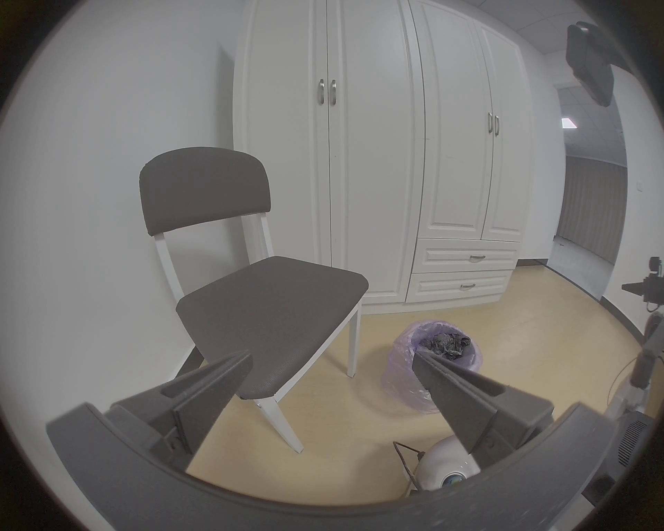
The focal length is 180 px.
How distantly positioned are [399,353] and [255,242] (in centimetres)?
72.7

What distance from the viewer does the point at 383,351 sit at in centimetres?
74.3

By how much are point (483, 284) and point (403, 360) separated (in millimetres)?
876

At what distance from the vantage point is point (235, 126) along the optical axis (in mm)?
566

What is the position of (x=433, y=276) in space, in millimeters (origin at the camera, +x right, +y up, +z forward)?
(537, -51, 866)

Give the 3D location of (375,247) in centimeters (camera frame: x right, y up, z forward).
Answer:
(19.9, 8.9, 80.0)

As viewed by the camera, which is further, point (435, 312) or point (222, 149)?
point (435, 312)

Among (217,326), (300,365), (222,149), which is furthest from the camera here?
(222,149)

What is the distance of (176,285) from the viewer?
1.217ft

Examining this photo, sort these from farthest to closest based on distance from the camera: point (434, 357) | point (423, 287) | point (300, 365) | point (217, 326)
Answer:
point (423, 287)
point (217, 326)
point (300, 365)
point (434, 357)

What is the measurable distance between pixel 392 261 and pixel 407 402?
596 millimetres

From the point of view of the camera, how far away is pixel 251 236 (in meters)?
0.769

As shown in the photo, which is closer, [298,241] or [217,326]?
[217,326]

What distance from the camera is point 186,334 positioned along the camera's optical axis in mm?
590

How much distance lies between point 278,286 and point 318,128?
24.03 inches

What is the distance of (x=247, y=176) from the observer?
48.4 centimetres

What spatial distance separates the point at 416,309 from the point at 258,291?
897mm

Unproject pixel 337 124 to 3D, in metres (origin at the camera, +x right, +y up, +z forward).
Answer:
(0.022, 0.548, 0.581)

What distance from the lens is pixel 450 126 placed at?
22.05 inches

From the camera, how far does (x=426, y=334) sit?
21.45 inches

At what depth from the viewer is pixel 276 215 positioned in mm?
732

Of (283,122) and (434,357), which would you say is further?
(283,122)

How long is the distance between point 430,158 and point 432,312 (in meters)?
0.825
